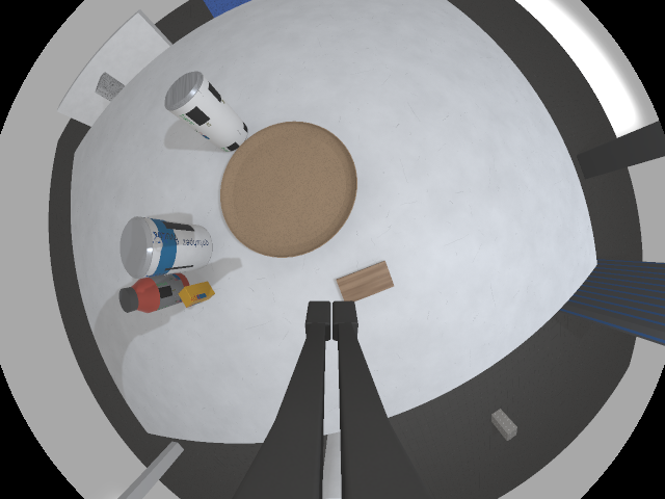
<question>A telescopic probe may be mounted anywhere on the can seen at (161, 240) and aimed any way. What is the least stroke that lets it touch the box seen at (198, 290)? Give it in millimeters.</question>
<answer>20</answer>
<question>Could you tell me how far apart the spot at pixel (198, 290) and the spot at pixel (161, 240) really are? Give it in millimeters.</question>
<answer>97</answer>
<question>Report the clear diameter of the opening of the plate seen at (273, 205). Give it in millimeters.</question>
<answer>180</answer>
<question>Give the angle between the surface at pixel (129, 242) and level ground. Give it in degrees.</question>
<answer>0</answer>
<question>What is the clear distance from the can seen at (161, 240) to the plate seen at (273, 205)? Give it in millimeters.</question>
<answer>38</answer>
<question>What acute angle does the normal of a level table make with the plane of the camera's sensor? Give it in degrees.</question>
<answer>86</answer>
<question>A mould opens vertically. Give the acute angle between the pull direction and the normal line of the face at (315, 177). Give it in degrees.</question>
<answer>0</answer>
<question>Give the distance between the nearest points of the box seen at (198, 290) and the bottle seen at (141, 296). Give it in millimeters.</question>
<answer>24</answer>
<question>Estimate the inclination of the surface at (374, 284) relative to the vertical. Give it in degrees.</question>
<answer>90</answer>
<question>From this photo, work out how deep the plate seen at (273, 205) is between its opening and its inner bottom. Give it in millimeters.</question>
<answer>12</answer>
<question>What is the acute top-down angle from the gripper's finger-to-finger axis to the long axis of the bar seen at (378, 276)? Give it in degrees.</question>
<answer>21</answer>
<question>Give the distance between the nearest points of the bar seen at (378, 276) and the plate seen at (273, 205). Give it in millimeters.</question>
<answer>45</answer>
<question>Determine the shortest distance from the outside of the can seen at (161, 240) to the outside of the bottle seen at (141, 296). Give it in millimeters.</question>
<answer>19</answer>
